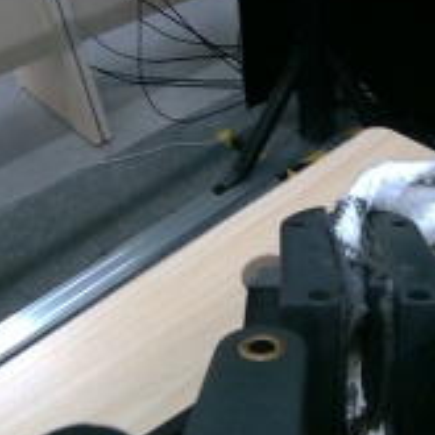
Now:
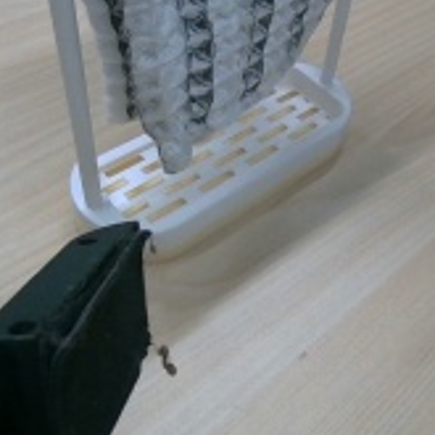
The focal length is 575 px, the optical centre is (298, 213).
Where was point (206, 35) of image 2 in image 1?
out of view
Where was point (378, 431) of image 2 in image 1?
out of view
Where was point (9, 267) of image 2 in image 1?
out of view
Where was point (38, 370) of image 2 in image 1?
on the gripper
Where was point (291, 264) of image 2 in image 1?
out of view
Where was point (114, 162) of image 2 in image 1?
out of view
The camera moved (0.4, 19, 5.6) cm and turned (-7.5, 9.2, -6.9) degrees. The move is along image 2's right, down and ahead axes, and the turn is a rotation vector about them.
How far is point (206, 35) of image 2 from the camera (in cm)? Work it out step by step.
Same point in image 1: out of view, so can't triangulate
Depth ~ 19.0 cm
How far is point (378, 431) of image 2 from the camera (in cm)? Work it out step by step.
Same point in image 1: out of view, so can't triangulate
Depth ~ 23.6 cm
